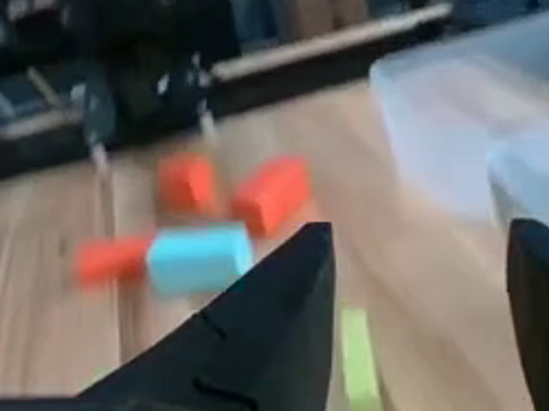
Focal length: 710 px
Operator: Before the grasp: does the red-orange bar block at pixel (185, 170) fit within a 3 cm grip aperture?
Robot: Nope.
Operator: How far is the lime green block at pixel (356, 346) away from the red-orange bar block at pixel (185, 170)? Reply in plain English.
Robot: Just about 26.6 cm.
